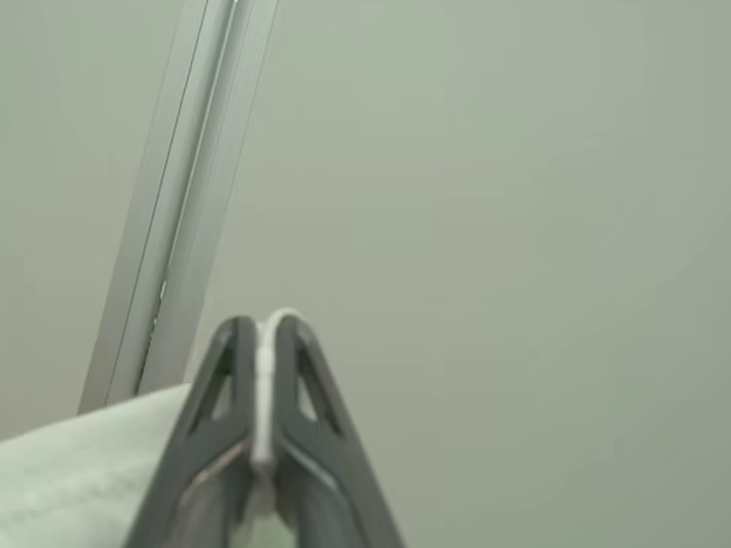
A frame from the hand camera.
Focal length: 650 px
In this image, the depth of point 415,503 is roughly 47.2 cm.
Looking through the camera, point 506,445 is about 48.4 cm away.
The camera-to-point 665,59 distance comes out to 52.8 cm.
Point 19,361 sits 45.9 cm from the camera.
